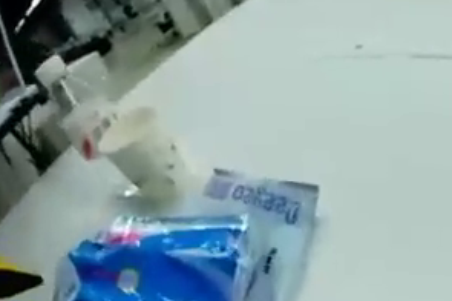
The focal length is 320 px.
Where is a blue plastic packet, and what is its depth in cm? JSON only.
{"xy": [169, 275], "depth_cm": 20.2}
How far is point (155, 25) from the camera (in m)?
4.50
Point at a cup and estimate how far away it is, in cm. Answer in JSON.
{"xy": [135, 145], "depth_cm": 27.9}
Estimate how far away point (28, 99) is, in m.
0.57
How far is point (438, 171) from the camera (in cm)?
19.6
